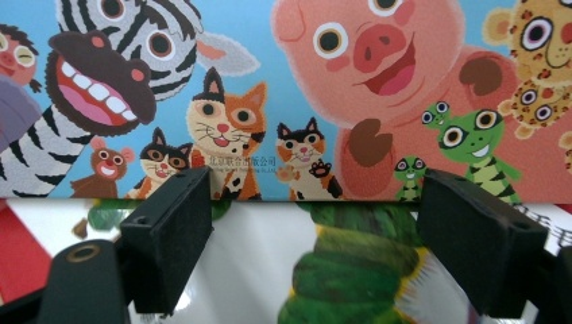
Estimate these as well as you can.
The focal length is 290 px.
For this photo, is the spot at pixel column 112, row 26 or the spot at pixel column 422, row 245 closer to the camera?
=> The spot at pixel column 112, row 26
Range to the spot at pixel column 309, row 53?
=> Roughly 7.5cm
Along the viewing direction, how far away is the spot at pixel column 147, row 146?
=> Roughly 8.5cm
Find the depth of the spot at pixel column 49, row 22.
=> Roughly 7.4cm
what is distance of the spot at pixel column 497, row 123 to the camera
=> Roughly 8.2cm
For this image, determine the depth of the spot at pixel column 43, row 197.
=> Roughly 9.3cm
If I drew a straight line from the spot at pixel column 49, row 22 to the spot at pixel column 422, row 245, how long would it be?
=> Roughly 12.6cm
